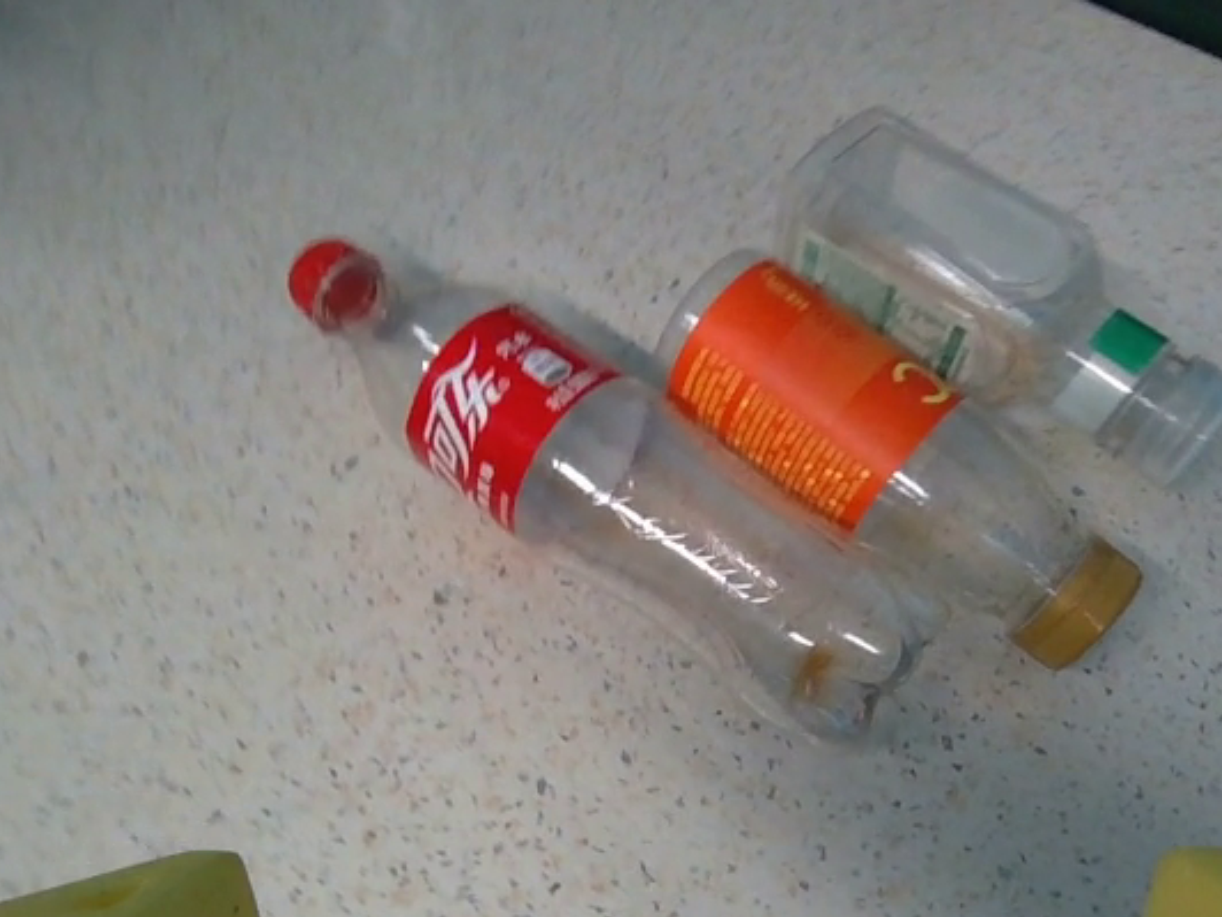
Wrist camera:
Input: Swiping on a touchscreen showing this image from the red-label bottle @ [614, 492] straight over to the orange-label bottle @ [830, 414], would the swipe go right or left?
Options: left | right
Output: right
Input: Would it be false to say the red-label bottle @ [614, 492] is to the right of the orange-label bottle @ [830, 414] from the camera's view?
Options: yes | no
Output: yes
